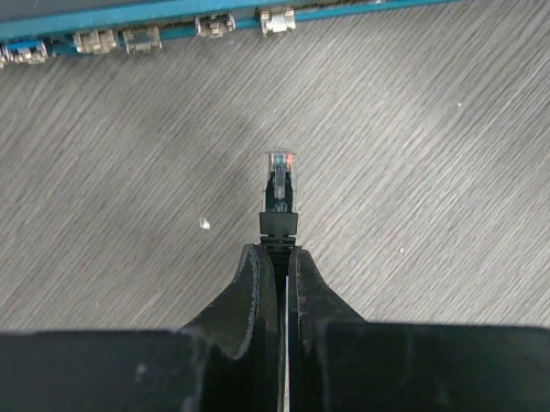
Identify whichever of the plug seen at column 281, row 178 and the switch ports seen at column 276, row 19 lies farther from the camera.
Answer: The switch ports.
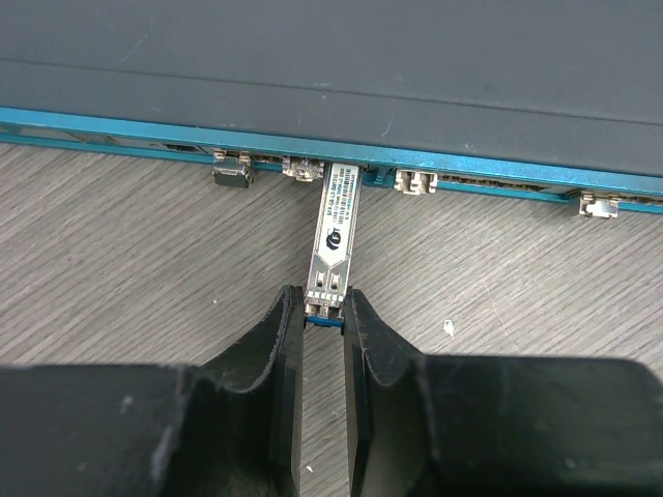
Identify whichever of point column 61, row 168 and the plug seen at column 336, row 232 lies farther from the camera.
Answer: Point column 61, row 168.
